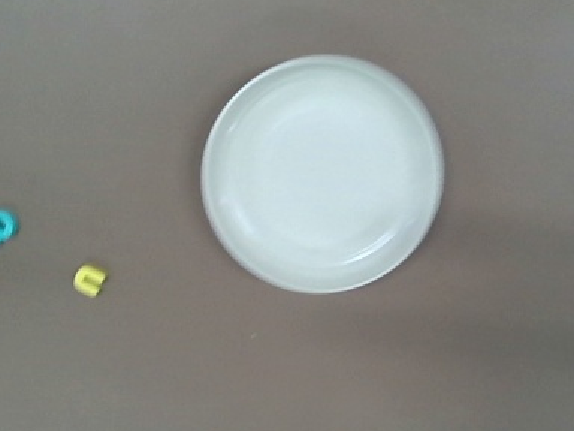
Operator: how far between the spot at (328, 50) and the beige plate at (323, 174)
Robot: 10.2 cm.
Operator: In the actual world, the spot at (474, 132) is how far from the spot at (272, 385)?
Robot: 30.5 cm.
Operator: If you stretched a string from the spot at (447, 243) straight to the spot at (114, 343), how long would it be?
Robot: 33.2 cm.
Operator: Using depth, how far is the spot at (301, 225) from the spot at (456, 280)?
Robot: 15.4 cm.
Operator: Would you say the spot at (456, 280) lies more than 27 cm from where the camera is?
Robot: Yes.
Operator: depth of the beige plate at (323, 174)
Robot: 50.5 cm.
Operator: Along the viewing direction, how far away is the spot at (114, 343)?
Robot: 56.1 cm.
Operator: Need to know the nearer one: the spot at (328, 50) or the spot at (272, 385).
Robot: The spot at (328, 50).
